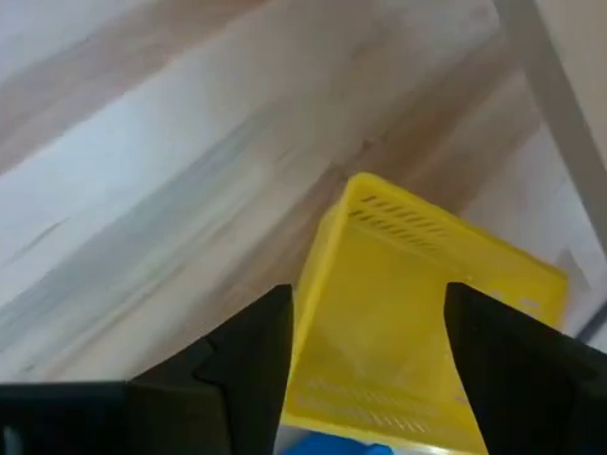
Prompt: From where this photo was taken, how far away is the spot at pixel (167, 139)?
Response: Around 21.2 centimeters

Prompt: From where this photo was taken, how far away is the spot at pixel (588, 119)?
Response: Around 11.1 centimeters

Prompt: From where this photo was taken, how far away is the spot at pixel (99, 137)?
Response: Around 20.1 centimeters

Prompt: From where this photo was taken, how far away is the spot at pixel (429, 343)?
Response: Around 26.1 centimeters

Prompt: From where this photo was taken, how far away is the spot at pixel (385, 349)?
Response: Around 25.1 centimeters

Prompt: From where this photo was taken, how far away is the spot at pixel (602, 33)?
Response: Around 11.1 centimeters

